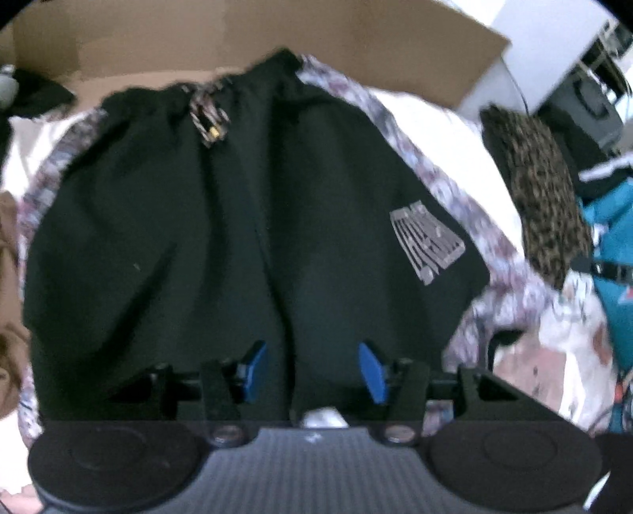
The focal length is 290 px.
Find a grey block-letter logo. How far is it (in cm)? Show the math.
Pixel: (429, 241)
Edge pixels: (395, 209), (448, 267)
Size in pixels = √((448 - 395)² + (267 - 209)²) = 79 px
True size ≈ 8.9 cm
Distance = focal length · true size / size in pixels = 290 · 8.9 / 79 = 32.7 cm
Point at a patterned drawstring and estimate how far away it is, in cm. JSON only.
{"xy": [208, 119], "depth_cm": 29.1}
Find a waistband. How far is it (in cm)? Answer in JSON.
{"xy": [237, 79], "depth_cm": 32.8}
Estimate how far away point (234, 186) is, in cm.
27.2
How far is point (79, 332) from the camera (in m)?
0.186
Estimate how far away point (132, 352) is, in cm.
20.6
